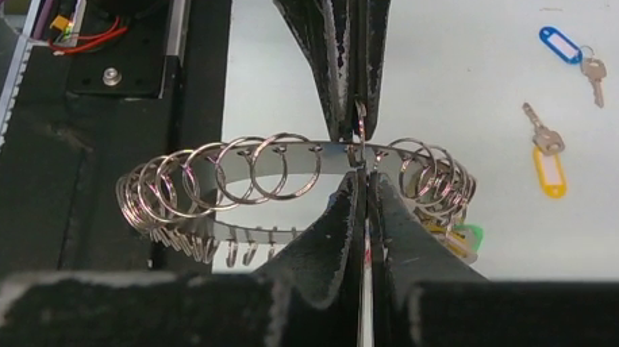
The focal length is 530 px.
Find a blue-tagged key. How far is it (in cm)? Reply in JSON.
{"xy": [553, 38], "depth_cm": 51.1}
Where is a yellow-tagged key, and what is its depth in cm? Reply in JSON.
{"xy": [550, 174], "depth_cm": 44.3}
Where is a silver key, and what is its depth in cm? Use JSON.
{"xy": [548, 139], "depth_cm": 45.8}
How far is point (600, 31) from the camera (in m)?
0.525
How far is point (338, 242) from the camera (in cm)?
9.3
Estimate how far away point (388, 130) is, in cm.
44.3
